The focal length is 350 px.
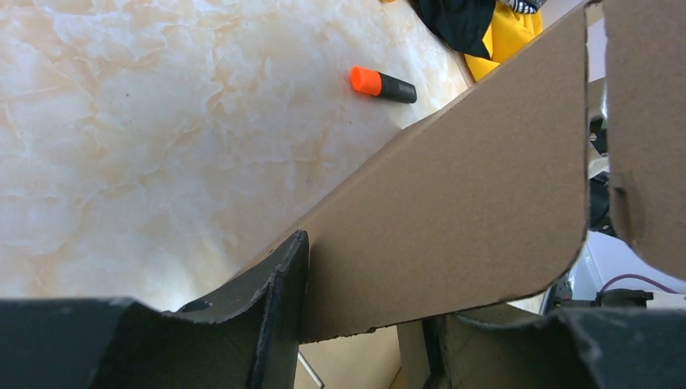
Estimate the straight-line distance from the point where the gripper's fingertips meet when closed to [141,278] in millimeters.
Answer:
141

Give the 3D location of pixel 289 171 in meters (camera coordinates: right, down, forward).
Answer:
(-0.050, -0.019, 0.294)

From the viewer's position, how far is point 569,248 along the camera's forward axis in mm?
60

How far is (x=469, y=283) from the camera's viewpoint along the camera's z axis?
74mm

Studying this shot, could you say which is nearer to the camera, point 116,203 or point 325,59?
point 116,203

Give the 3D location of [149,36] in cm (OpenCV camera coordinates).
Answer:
(-13.5, -10.7, 23.4)

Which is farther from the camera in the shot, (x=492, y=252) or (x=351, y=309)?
(x=351, y=309)

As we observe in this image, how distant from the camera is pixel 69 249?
187mm

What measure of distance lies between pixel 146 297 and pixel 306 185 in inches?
5.75

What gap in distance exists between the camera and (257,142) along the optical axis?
278 millimetres

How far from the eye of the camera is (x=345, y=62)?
0.366 m

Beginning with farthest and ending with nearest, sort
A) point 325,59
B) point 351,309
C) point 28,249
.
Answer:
1. point 325,59
2. point 28,249
3. point 351,309

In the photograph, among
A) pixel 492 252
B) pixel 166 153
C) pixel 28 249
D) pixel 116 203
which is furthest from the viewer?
pixel 166 153

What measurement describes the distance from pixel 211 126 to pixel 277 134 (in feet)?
0.183

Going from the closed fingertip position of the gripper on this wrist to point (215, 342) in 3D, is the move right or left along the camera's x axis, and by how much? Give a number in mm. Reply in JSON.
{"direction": "left", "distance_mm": 18}

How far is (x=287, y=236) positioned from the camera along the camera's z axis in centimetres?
27.2

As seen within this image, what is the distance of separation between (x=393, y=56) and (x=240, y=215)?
0.285 metres

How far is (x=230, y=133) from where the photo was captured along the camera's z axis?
26.3 centimetres

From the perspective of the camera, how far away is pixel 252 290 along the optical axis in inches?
3.30

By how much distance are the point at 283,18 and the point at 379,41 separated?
0.138 m

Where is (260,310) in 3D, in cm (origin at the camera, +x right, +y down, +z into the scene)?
(-1.8, 2.3, 6.9)

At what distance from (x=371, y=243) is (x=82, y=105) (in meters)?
0.200

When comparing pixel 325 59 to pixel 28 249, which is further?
pixel 325 59

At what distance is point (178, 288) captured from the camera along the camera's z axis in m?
0.221

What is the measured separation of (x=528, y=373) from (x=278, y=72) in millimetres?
304

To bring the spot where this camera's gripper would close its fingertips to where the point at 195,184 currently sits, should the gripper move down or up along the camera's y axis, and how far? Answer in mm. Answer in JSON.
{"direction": "up", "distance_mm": 26}

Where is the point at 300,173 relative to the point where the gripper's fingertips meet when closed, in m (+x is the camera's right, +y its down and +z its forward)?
(-0.042, -0.037, 0.153)
